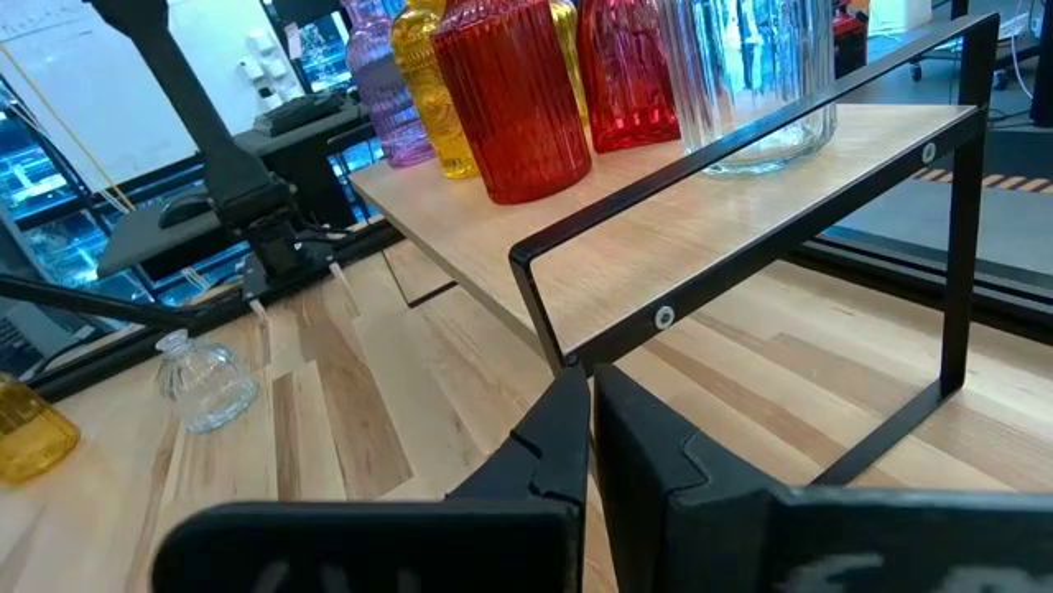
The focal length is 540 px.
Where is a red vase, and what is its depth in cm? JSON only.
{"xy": [496, 43], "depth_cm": 24.5}
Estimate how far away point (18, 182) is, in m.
2.447
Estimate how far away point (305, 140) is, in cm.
100.7
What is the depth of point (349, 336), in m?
0.540
